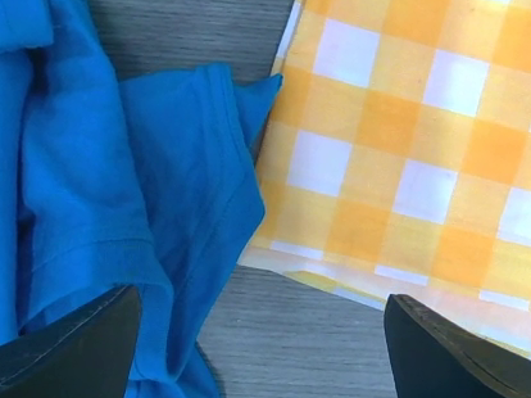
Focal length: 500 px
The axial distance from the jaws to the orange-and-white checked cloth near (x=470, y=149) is 10.0 centimetres.
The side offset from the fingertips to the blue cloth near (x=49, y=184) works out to 7.9 centimetres to the left.
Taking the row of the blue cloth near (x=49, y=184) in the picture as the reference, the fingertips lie below it.
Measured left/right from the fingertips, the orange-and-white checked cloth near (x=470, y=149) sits 9.5 centimetres to the right.
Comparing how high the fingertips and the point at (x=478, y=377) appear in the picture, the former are higher.
